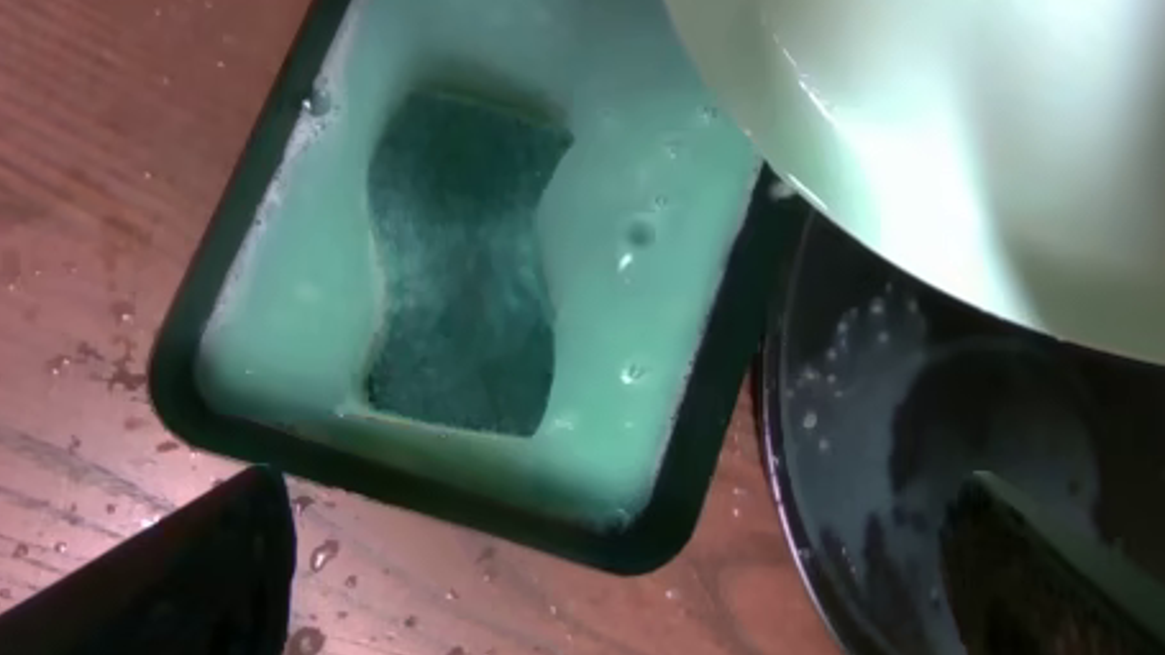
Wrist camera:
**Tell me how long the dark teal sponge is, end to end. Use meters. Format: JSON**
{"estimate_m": 0.119}

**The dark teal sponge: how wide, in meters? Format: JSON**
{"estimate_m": 0.058}

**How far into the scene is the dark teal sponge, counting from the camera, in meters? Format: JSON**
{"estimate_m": 0.306}

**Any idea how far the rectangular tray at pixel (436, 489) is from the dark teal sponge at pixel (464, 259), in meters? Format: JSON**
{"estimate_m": 0.084}

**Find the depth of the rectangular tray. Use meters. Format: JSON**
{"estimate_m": 0.300}

